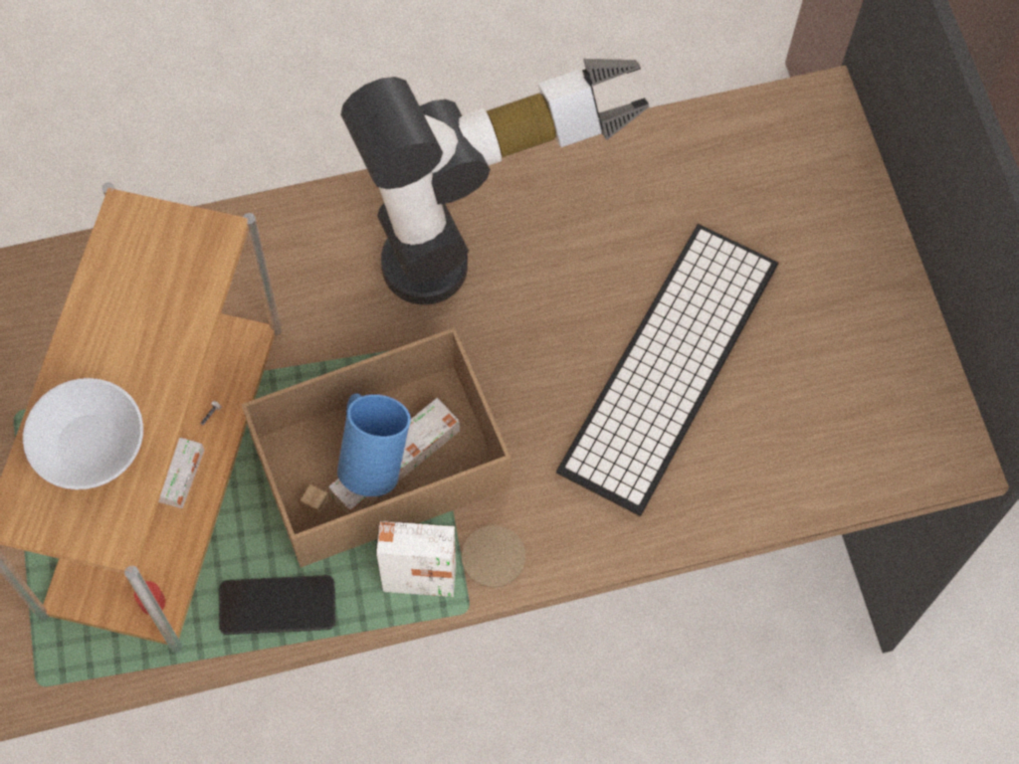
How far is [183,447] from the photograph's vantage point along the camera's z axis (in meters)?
2.430

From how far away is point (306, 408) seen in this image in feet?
8.049

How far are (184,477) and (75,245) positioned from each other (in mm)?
417

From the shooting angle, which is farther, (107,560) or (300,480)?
(300,480)

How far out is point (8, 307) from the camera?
100.54 inches

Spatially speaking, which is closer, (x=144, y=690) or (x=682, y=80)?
(x=144, y=690)

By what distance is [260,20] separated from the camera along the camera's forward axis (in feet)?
12.351

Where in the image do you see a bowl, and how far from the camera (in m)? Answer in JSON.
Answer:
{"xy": [83, 434], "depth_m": 2.120}

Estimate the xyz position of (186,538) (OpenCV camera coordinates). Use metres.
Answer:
(-0.429, 0.208, 2.408)

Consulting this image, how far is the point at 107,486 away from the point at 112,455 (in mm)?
38

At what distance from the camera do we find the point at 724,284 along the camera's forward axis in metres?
2.567

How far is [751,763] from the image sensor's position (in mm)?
3178

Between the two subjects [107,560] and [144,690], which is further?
[144,690]

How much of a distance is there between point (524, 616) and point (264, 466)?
104.0 centimetres

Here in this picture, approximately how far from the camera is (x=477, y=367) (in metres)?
2.529

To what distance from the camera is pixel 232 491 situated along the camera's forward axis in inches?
96.47

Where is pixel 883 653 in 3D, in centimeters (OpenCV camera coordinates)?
(67.2, 48.8, 325.5)

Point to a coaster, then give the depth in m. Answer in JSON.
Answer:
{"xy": [493, 556], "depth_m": 2.416}

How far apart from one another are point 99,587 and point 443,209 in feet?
2.241
